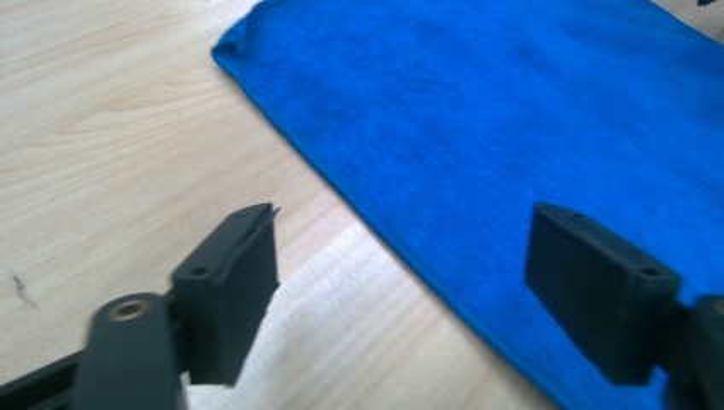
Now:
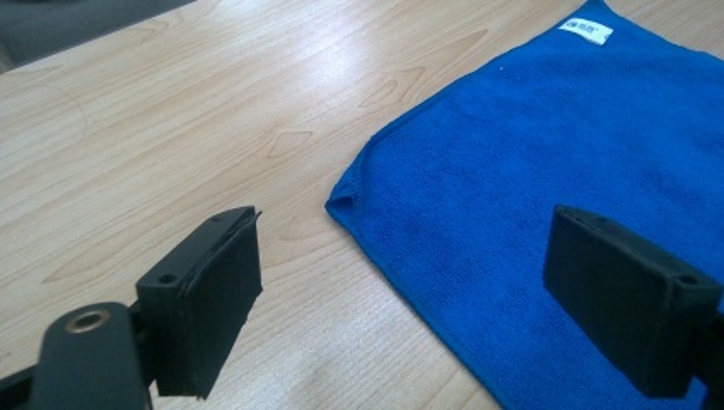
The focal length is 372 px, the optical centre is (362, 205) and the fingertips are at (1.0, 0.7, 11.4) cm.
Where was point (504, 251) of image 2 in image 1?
[381, 101]
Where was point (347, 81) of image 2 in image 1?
out of view
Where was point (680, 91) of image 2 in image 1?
out of view
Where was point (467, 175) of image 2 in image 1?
[356, 40]
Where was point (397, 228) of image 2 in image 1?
[281, 77]
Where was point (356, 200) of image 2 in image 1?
[240, 47]
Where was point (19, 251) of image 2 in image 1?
out of view
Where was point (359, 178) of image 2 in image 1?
[246, 30]
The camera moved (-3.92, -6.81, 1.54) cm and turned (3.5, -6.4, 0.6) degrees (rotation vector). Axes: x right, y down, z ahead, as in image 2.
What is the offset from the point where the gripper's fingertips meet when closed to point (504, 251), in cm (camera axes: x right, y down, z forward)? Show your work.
In image 1: (381, 101)
Lens distortion: small
Corrected for the turn = (381, 101) rotated by (-3.5, 6.4, -0.6) degrees = (422, 124)
Shift in y = 124 - 251 = -127 px
Pixels from centre = 124 - 205 = -81 px
Depth = (focal length × move down - pixels from centre × move ahead) / shift = (372 × (-6.81) - (-81) × 1.54) / (-127) = (-2533.32 - (-124.74)) / (-127) = -2408.58 / (-127) = 19.0 cm
Right of the camera = (x - centre x) × depth / focal length = (504 - 362) × 19.0 / 372 = 7.3 cm
Down from the camera = (y - centre y) × depth / focal length = (251 - 205) × 19.0 / 372 = 2.3 cm
Offset = (right, down, depth) - fingertips = (7.3, 2.3, 19.0) - (1.0, 0.7, 11.4) = (6.3, 1.6, 7.6) cm
Would the fingertips close on that exact spot? no
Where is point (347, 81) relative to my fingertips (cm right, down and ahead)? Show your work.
In image 1: out of view, so can't triangulate
Estimated depth ≈ 25.9 cm
Right of the camera = (x - centre x) × depth / focal length = (347 - 362) × 25.9 / 372 = -1.0 cm
Down from the camera = (y - centre y) × depth / focal length = (81 - 205) × 25.9 / 372 = -8.6 cm
Offset = (right, down, depth) - fingertips = (-1.0, -8.6, 25.9) - (1.0, 0.7, 11.4) = (-2.0, -9.3, 14.5) cm
Would the fingertips close on that exact spot? no
